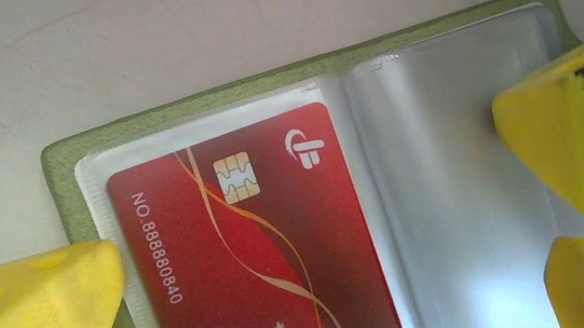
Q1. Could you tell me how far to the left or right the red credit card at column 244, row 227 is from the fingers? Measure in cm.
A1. Roughly 2.1 cm left.

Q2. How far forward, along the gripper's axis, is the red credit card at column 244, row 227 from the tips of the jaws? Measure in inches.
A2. Estimated 0.3 in.

